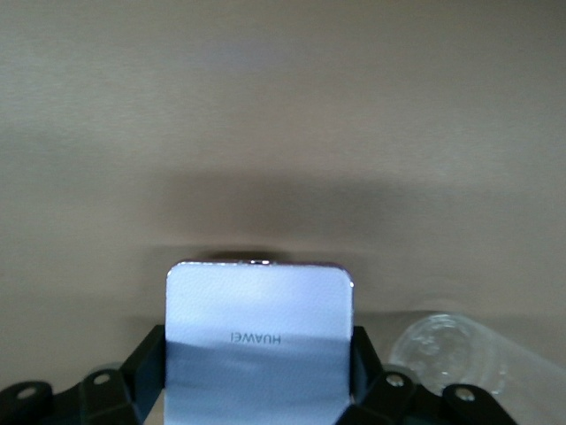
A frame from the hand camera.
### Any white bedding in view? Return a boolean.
False

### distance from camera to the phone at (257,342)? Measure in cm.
Approximately 13.7 centimetres

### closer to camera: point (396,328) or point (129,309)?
Point (129,309)

